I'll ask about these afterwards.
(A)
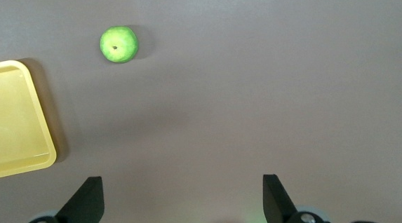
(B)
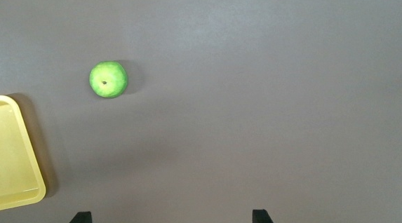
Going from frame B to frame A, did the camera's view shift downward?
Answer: Yes.
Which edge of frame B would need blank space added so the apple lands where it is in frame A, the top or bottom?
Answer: Bottom.
